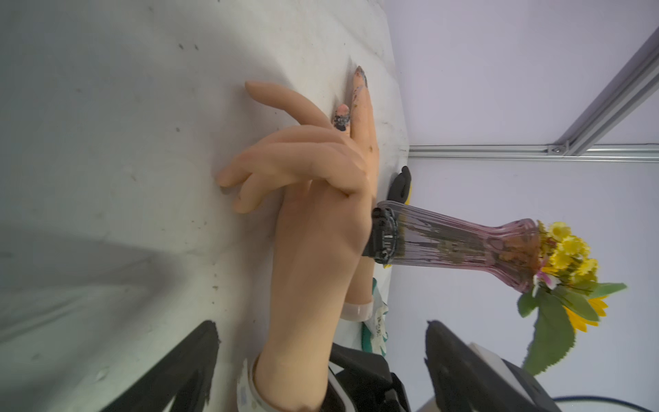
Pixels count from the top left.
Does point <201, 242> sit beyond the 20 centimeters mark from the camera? No.
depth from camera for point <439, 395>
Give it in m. 0.084 meters.
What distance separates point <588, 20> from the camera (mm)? 338 millimeters.
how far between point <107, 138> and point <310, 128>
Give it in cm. 8.3 centimeters.
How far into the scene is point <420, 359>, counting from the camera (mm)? 630 millimeters.
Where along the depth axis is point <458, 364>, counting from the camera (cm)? 7.4 centimeters.
